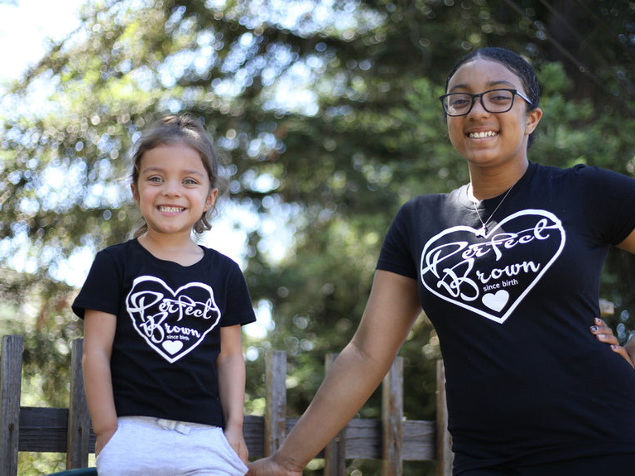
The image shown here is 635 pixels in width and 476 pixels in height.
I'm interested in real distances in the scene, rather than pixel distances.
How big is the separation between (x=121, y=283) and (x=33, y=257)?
130 inches

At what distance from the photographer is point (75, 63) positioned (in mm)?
5588

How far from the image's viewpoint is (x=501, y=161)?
1.85m

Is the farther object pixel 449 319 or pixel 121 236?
pixel 121 236

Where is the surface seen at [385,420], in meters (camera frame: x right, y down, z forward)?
(0.29, 0.78, 3.02)

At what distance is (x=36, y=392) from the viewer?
4.77 meters

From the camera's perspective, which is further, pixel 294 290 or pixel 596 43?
pixel 294 290

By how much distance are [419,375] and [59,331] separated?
9.62 ft

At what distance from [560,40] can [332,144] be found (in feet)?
7.54

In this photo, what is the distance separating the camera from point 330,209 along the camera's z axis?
24.2ft

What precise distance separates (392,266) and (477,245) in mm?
312

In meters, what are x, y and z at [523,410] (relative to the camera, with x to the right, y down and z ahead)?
(0.47, 0.39, 1.59)

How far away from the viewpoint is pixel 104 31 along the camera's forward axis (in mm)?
5766

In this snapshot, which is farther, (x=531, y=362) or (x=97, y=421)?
(x=97, y=421)

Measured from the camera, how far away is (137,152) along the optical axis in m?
2.23

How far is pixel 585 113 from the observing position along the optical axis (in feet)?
16.0

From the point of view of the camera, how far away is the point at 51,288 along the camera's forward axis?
4.95 metres

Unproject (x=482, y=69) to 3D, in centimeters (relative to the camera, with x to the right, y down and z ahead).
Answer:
(44, -46, 188)

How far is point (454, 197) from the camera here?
1973 millimetres

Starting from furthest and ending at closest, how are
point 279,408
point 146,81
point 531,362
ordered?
point 146,81, point 279,408, point 531,362

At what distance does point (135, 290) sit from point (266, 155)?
15.8 feet

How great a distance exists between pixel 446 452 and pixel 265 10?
483 cm

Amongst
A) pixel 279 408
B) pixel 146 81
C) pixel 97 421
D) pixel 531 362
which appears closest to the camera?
pixel 531 362
